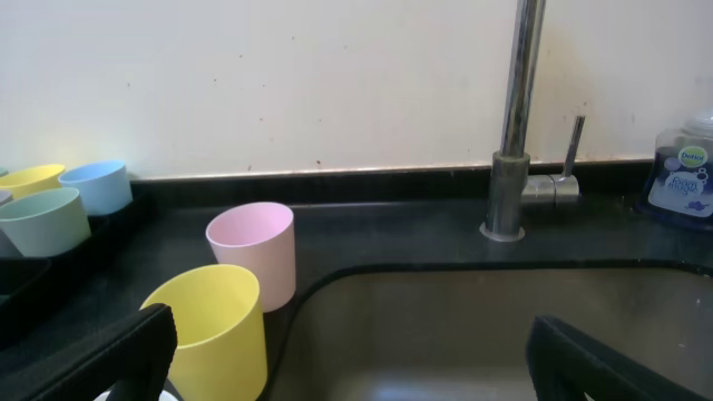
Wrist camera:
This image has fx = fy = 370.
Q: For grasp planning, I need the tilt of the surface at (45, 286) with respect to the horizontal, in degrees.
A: 90°
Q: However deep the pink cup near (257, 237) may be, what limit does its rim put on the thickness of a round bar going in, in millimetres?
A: 68 mm
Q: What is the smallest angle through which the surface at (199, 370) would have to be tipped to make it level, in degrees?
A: 89°
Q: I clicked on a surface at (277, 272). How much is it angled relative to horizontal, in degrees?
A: 83°
